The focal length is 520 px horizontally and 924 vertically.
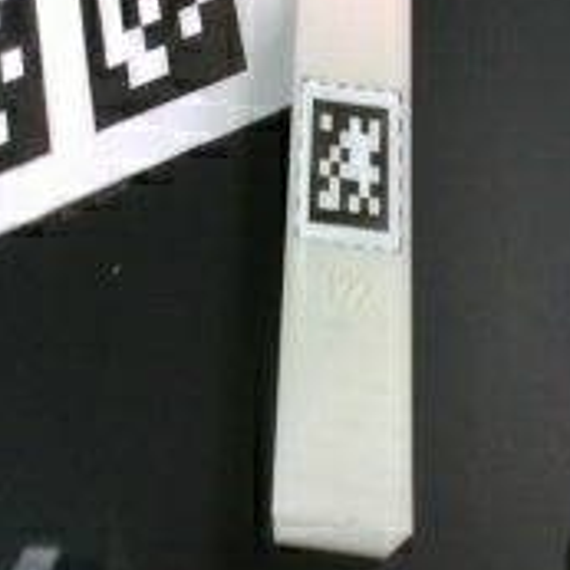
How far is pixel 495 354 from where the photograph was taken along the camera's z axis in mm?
149

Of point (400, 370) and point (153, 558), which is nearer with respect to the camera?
point (400, 370)

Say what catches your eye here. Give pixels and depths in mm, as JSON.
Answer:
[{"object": "marker board", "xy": [87, 64], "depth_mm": 169}]

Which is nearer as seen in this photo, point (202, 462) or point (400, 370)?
point (400, 370)

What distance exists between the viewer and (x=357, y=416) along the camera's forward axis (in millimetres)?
115

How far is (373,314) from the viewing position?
0.394 feet

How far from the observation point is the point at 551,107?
0.550ft

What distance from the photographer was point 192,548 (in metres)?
0.138

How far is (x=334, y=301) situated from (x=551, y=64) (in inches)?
4.03

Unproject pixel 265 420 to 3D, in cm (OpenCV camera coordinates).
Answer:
(-0.6, 2.1, 14.5)

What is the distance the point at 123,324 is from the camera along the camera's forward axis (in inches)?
5.94

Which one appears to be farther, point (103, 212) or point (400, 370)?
point (103, 212)

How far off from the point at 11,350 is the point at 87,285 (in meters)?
0.022

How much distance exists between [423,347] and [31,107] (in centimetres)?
12.6

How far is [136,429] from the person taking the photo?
14.5 cm

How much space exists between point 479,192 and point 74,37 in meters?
0.131

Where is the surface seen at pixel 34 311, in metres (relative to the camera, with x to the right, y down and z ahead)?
(-0.071, 0.004, 0.151)

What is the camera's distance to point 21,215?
0.517 ft
